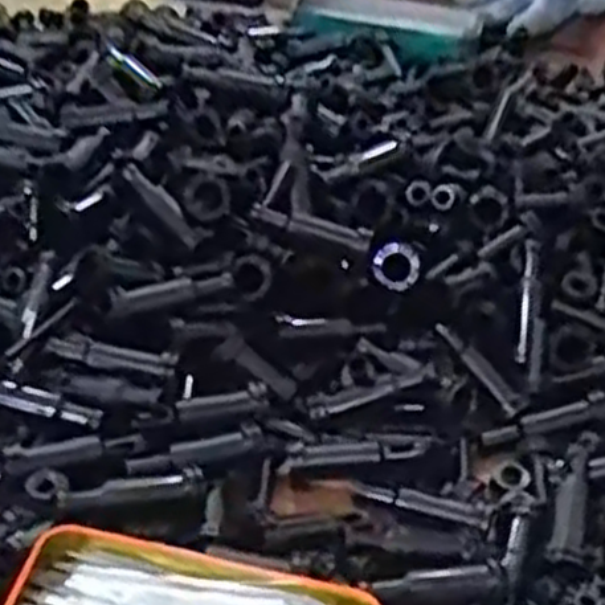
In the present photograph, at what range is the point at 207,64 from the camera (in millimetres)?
683

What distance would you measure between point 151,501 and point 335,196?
0.218m

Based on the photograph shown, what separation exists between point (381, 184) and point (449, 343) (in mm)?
95

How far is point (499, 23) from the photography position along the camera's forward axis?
2.950 ft

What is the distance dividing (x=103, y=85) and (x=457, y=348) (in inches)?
10.44

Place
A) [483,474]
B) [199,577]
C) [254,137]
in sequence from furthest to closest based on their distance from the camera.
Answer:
[254,137] → [483,474] → [199,577]

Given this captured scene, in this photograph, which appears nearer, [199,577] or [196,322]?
[199,577]

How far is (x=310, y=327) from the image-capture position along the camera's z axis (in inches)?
21.96

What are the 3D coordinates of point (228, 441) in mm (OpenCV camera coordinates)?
(-35, 66, 498)

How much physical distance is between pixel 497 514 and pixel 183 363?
17.1cm

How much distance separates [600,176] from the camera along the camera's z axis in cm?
60.9

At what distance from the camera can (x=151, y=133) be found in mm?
647

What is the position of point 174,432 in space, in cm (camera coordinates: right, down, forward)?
(-6.1, 6.2, 49.8)

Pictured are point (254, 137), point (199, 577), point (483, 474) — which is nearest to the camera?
point (199, 577)

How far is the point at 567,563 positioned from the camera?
461mm

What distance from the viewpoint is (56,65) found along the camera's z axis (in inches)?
27.80

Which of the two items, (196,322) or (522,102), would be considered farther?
(522,102)

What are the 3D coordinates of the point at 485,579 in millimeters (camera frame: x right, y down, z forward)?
(78, 118, 446)

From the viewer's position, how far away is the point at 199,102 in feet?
2.205

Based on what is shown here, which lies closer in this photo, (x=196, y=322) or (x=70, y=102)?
(x=196, y=322)

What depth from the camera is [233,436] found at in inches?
19.63

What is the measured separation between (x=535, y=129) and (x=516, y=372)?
171 millimetres

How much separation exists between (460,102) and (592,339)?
0.201 m
